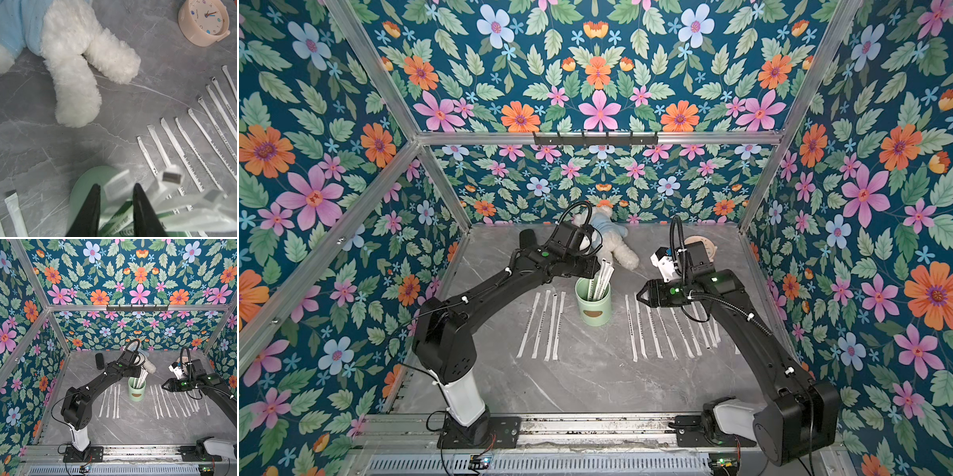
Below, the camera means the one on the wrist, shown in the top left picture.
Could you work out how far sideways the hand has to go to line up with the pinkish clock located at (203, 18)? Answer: Just about 21.3 centimetres to the right.
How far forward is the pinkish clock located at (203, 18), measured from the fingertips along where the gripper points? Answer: 35.3 centimetres.
